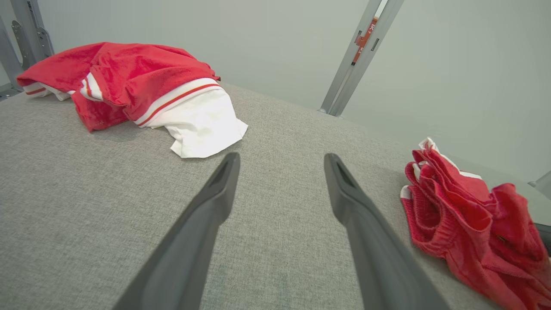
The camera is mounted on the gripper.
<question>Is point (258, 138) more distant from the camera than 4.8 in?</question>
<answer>Yes</answer>
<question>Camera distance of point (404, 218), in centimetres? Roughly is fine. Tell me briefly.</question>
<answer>In camera coordinates, point (404, 218) has a depth of 25 cm.</answer>
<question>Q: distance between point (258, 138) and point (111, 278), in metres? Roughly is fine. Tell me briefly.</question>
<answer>The distance separating point (258, 138) and point (111, 278) is roughly 0.20 m.</answer>
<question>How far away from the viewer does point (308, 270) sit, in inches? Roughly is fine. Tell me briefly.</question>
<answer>The estimated depth of point (308, 270) from the camera is 7 in.</answer>
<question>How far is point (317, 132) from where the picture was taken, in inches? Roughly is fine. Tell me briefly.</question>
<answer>From where the picture was taken, point (317, 132) is about 14 in away.</answer>
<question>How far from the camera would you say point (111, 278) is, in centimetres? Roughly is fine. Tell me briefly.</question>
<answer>Looking through the camera, point (111, 278) is about 14 cm away.</answer>
